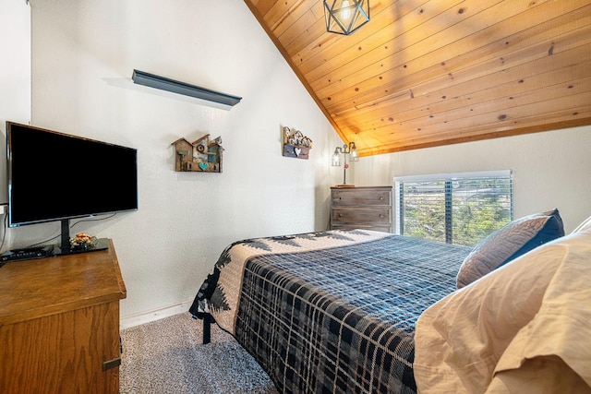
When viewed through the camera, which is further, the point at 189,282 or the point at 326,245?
the point at 189,282

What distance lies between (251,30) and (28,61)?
192 centimetres

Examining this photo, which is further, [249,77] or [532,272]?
[249,77]

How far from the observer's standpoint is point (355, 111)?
3.21 meters

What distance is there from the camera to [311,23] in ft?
8.61

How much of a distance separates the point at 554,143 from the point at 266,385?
2877 millimetres

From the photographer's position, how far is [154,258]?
2215mm

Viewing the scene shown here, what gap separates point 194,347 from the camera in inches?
72.1

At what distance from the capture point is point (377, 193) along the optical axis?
305 centimetres

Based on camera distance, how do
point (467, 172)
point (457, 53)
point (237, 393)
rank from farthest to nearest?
point (467, 172), point (457, 53), point (237, 393)

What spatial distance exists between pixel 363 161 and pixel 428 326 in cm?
325

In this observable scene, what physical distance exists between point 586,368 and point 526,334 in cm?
8

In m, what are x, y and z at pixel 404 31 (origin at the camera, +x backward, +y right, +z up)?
(-2.20, 0.91, 1.38)

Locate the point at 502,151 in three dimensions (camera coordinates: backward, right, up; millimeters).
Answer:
(-2484, 1958, 427)

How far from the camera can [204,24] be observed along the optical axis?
2490 millimetres

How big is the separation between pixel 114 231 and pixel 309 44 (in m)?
2.58

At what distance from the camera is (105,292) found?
2.75 ft

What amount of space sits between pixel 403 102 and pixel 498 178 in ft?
3.86

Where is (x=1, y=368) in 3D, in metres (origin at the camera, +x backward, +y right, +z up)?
(-0.68, -0.76, -0.44)

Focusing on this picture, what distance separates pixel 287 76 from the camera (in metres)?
3.13

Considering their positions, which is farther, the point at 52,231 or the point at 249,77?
the point at 249,77

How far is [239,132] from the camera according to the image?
271 cm

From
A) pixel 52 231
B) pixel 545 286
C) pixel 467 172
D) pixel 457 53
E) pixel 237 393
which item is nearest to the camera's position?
pixel 545 286
